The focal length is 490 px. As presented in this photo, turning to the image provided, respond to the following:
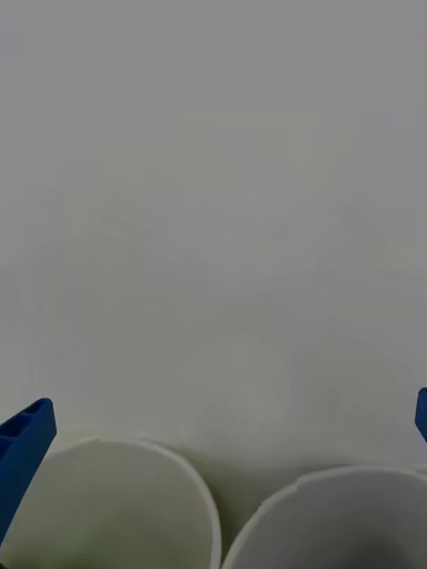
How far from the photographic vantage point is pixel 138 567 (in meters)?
0.450

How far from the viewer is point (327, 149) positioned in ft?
0.861

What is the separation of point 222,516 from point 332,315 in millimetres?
231

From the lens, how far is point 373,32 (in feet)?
0.776

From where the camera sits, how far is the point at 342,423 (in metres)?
0.349

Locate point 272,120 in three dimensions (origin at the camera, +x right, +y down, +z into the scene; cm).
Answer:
(3.2, -9.1, 26.5)

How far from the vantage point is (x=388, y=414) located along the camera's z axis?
33.4 cm

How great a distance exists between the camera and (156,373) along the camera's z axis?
0.372 meters

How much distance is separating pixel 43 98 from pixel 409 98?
0.213 m

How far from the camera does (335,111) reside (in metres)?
0.255

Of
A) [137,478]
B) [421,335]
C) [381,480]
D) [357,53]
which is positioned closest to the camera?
[357,53]

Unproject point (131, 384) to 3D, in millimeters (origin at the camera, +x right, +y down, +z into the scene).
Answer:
(-64, 78, 385)

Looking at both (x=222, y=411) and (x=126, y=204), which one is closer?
(x=126, y=204)

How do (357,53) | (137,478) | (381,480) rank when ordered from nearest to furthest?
(357,53), (381,480), (137,478)

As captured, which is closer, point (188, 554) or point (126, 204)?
point (126, 204)

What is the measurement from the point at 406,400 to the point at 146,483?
0.228 meters

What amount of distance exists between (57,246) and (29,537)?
25.3 centimetres

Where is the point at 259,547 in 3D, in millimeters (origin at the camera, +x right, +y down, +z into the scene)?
(32, 182, 338)

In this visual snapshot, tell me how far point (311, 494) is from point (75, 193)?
271 millimetres

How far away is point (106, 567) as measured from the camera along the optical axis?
453mm

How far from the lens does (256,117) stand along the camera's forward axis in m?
0.267

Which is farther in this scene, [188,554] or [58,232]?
[188,554]

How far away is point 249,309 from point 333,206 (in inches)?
3.49
